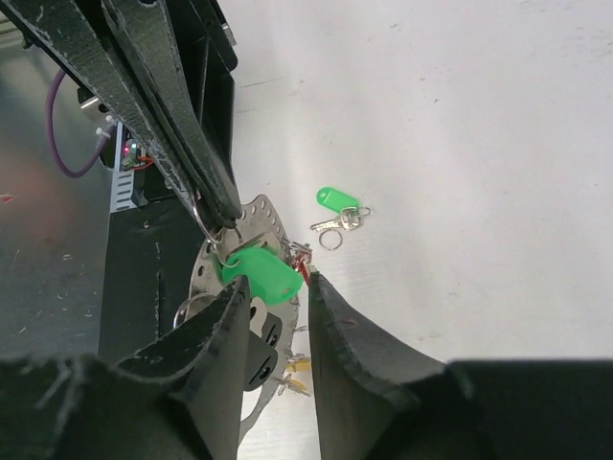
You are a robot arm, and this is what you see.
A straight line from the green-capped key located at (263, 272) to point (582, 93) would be 46.1 centimeters long.
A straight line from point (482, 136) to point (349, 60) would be 18.9 centimeters long.
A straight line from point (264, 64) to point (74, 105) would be 27.5 centimeters long.
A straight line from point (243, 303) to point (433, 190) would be 35.3 centimeters long.
